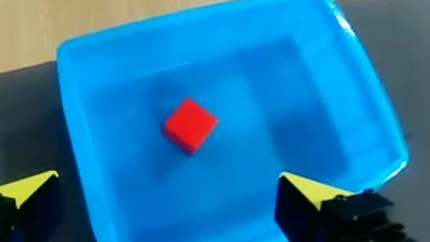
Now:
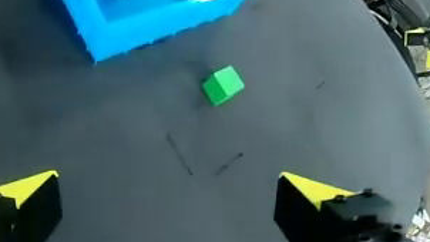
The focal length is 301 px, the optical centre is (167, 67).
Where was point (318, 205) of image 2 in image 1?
on the gripper
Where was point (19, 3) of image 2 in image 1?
[45, 146]
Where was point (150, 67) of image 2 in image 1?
out of view
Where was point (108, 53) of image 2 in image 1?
out of view
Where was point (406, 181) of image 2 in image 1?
out of view
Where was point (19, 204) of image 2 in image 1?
on the gripper
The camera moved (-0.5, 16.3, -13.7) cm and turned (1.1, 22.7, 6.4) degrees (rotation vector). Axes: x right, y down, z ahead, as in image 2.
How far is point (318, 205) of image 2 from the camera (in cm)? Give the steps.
Match in image 1: it moves with the camera, so can't triangulate
Estimated depth ≈ 7.1 cm
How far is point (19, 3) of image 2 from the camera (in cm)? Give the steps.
Match in image 1: (45, 146)
Lens distortion: too large to triangulate
Estimated depth ≈ 31.6 cm
